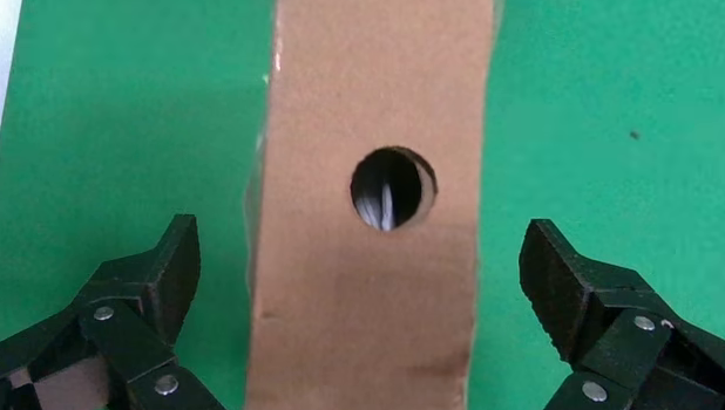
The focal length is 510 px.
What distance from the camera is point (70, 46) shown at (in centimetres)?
35.5

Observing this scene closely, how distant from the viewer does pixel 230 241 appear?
0.36m

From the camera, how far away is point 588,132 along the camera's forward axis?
1.252 feet

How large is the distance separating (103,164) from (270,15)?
16.0cm

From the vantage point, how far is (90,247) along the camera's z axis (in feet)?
1.15

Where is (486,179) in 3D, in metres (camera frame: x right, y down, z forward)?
(0.088, -0.018, 0.374)

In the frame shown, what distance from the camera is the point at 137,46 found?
14.09 inches

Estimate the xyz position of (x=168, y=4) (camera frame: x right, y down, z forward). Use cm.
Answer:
(-14.1, -14.6, 36.0)

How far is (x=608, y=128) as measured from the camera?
0.38 meters

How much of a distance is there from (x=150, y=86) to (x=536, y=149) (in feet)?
0.93

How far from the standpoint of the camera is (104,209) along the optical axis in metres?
0.35

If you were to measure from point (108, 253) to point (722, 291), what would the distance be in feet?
1.45

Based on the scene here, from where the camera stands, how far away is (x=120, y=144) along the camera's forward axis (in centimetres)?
35.5

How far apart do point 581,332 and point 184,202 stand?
29.6 cm

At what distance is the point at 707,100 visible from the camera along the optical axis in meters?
0.39

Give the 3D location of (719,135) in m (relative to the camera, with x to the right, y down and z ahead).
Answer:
(0.261, -0.051, 0.388)

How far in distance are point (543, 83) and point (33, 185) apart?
1.232 feet

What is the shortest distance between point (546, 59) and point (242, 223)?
0.823 ft
